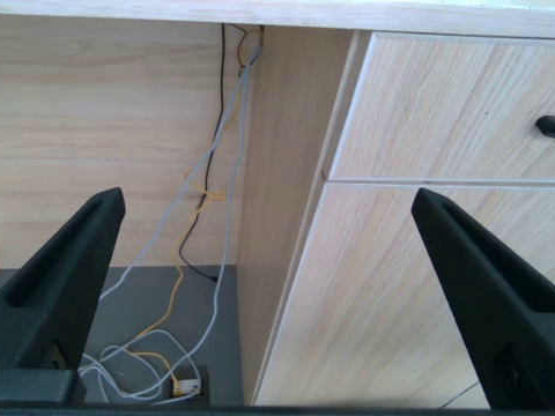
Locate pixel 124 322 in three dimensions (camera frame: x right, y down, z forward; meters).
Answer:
(-0.413, 0.313, 0.978)

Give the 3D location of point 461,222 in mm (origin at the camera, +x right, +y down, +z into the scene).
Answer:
(55, 5, 117)

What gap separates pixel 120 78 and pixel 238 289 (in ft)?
2.012

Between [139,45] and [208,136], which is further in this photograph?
[208,136]

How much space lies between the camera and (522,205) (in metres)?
0.424

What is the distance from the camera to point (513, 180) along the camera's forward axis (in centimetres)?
39.1

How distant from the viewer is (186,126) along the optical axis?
2.530ft

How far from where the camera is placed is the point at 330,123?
0.318 m

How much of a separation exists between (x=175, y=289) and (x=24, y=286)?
102.8 centimetres

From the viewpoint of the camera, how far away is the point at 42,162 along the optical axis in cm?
79.6

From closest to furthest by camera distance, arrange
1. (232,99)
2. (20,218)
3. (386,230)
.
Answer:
1. (386,230)
2. (232,99)
3. (20,218)

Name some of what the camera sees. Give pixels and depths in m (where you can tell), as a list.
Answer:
- drawer fronts (475, 104): 0.312 m
- cables (202, 200)

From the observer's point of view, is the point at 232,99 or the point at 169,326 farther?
the point at 169,326

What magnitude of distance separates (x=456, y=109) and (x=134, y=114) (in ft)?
2.010

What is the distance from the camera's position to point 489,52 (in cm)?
27.8

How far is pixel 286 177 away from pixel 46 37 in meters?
0.497

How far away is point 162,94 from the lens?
714 mm

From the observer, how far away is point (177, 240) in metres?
1.036
